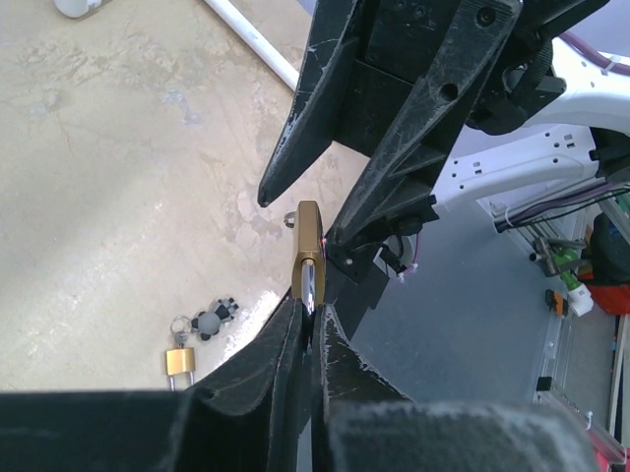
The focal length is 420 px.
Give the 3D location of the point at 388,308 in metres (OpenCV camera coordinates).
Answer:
(0.113, 0.111, 0.646)

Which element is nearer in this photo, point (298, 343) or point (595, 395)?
point (298, 343)

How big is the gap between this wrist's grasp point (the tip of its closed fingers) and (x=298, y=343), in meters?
0.038

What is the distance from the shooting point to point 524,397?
0.753 metres

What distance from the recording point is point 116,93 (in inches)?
20.94

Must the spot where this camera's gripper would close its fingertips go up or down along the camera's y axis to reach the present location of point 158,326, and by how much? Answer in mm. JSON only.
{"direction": "down", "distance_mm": 75}

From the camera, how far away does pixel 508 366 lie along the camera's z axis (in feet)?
2.475

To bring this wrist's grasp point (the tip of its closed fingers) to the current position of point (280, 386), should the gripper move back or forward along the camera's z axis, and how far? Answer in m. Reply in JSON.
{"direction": "back", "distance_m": 0.067}

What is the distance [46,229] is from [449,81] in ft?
1.420

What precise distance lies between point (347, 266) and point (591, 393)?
7.995 ft

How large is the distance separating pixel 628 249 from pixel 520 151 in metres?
1.422

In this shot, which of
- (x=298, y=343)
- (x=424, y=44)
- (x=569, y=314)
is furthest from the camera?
(x=569, y=314)

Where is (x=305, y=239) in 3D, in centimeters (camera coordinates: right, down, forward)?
(-0.3, 0.1, 15.6)

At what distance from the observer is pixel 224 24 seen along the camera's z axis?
0.659m

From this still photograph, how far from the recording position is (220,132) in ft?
1.951

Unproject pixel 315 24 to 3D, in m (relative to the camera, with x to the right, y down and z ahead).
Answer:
(0.000, -0.098, 0.196)

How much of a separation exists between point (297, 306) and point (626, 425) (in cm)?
302.2

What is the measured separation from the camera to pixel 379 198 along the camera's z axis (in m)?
0.194

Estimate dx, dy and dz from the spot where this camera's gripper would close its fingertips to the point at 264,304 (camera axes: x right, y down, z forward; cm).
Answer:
(-6.3, 6.3, 40.1)

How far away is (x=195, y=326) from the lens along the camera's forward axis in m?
0.487

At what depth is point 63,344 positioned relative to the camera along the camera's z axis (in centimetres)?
42.2

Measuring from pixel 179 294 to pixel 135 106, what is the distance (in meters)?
0.245

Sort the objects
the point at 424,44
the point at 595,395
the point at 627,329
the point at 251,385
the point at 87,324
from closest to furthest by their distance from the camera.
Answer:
the point at 251,385 → the point at 424,44 → the point at 87,324 → the point at 595,395 → the point at 627,329

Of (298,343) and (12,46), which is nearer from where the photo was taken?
(298,343)

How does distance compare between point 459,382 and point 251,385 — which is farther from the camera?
point 459,382

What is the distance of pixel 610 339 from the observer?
8.636 ft

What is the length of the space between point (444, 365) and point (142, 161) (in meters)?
0.536
